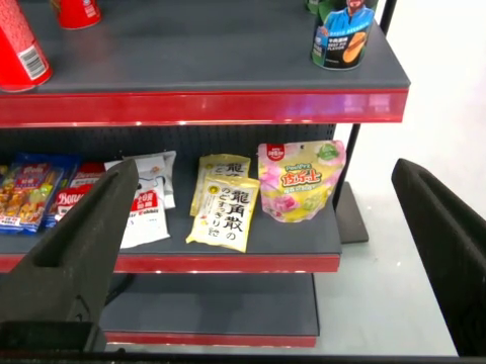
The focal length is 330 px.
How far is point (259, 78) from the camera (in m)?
0.40
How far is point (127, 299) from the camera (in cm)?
109.9
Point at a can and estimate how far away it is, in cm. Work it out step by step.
Position in the image: (345, 15)
Edge pixels: (315, 29), (367, 36)
Size in the image = √((367 − 315)² + (36 − 29)²) = 52 px
Physical size ≈ 6.1 cm
Distance from the camera = focal length × physical size ÷ size in the image = 330 × 6.1 ÷ 52 = 38.7 cm
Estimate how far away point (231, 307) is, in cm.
107.4
